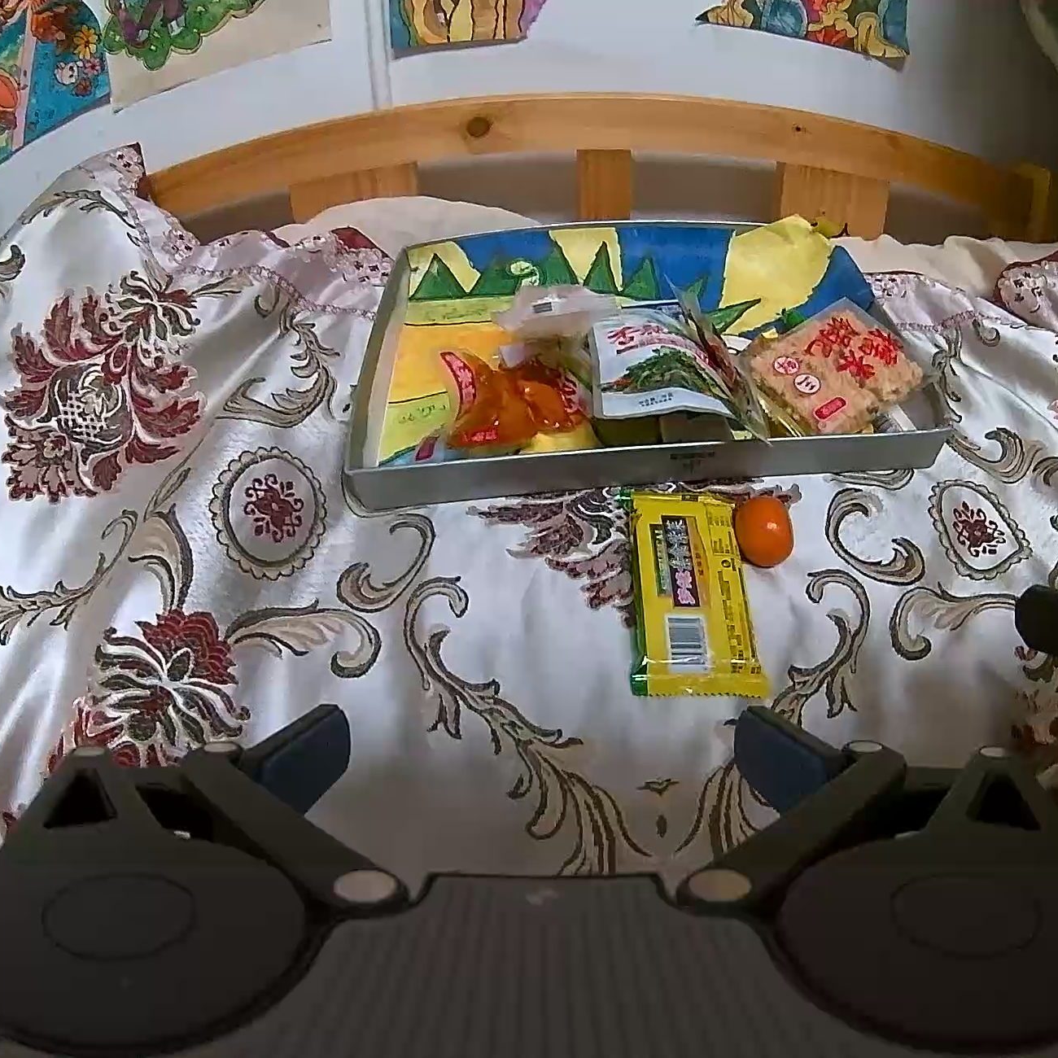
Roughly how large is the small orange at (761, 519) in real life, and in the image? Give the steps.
True size ≈ 3.7 cm
Opposite edges: (758, 493), (768, 568)
Size in the image = sqrt((768 - 758)^2 + (568 - 493)^2) = 76 px
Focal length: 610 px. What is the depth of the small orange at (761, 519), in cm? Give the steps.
Depth = focal length * true size / size in the image = 610 * 3.7 / 76 = 29.7 cm
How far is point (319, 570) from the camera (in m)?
0.291
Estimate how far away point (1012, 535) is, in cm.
26.5
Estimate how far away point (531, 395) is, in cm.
33.2
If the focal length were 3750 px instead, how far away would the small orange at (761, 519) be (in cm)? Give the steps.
Depth = focal length * true size / size in the image = 3750 * 3.7 / 76 = 182.6 cm
